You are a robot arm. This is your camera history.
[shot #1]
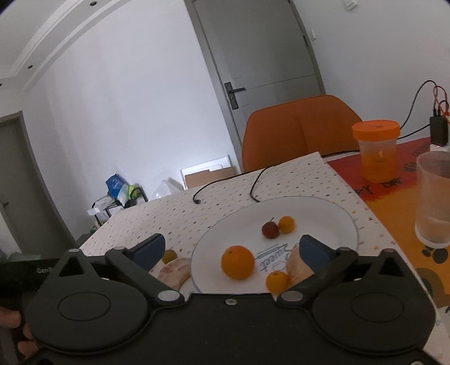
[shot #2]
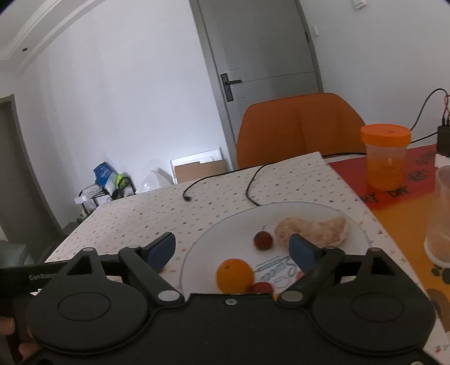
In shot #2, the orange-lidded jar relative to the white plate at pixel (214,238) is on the right.
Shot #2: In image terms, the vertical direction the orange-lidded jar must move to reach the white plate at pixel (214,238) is down.
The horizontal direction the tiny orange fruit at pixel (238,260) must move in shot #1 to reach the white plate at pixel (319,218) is right.
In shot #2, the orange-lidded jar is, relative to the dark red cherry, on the right.
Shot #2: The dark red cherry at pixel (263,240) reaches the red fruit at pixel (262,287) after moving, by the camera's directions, 0 inches left, 1 inch down and 3 inches back.
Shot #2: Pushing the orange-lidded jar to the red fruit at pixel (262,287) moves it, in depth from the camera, closer
